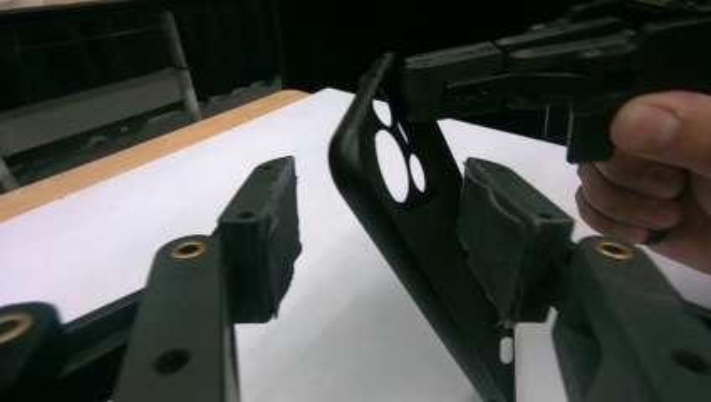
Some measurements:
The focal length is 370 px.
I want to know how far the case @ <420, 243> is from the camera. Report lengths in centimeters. 12.6 centimeters.
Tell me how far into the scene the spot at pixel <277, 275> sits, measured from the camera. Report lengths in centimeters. 9.0 centimeters.
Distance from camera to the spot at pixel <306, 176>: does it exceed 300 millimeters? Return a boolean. True
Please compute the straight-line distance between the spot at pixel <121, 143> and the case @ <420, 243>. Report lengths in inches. 84.8 inches.
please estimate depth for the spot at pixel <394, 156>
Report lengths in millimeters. 419 millimeters.
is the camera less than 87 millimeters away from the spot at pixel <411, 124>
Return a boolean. False
